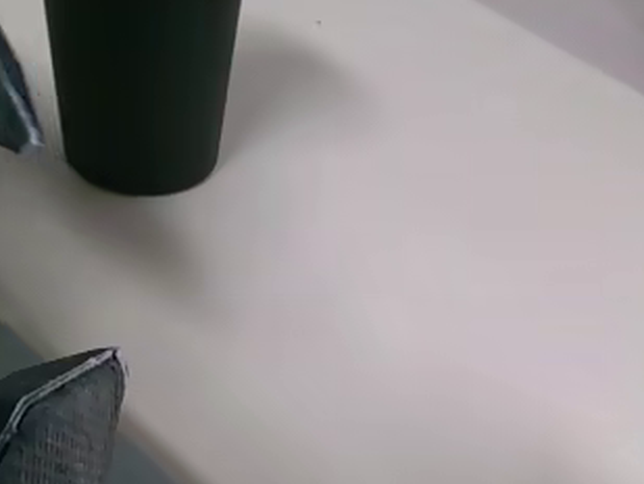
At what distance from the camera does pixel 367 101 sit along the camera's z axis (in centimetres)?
38.9

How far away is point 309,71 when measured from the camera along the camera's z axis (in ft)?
1.314

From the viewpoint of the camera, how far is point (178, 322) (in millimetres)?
258

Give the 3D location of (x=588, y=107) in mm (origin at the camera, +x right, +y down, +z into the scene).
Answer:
(138, -69, 432)

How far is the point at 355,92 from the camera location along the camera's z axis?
393 millimetres

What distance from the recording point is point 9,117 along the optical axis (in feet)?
0.550

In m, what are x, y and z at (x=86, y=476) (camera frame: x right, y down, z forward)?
(-0.025, 0.025, 0.087)

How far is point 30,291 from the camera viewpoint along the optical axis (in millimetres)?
258

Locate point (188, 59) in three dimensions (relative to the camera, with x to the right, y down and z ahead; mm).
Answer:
(-43, -59, 277)

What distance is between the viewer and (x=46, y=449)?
0.251 feet

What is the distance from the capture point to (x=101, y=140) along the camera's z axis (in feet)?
0.957

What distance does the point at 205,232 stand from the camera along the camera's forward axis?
11.64 inches
